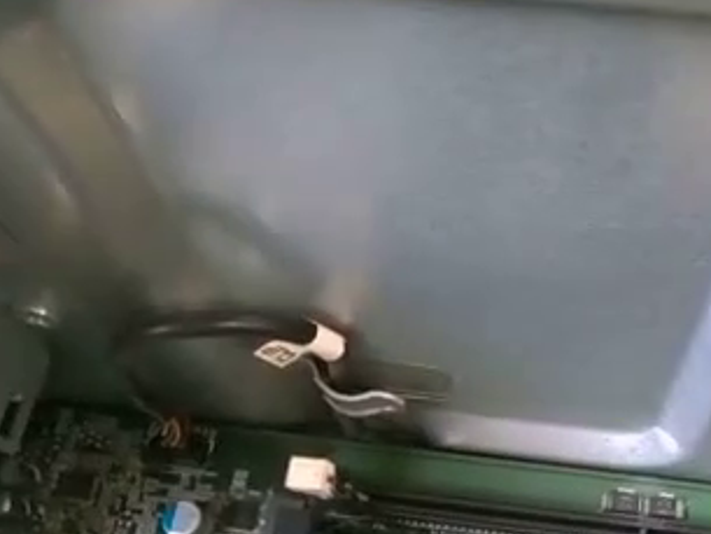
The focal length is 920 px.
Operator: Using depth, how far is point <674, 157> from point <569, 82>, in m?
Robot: A string stretched from point <674, 157> to point <569, 82> would measure 0.016 meters.
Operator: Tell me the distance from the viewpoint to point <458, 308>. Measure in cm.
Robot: In this image, the depth of point <458, 308> is roughly 14.6 centimeters.
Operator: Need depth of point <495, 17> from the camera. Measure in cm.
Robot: The distance between the lens and point <495, 17> is 8.7 centimeters.
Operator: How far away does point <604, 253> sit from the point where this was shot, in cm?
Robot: The depth of point <604, 253> is 12.2 centimeters.
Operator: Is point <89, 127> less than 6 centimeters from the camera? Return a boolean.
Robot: false
